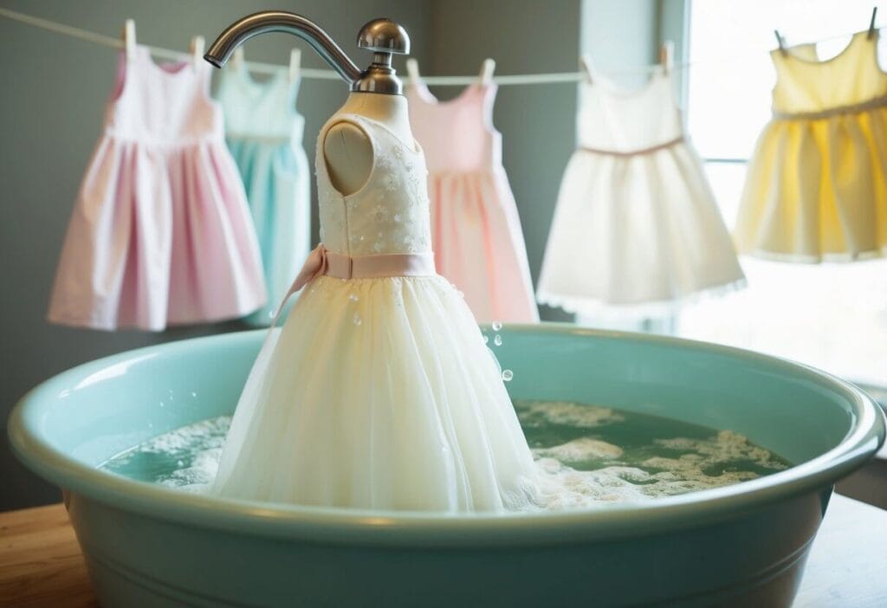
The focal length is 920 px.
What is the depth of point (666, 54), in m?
1.527
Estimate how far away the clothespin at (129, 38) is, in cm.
152.3
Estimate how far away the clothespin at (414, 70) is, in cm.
171.1
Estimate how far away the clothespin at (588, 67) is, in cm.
157.9
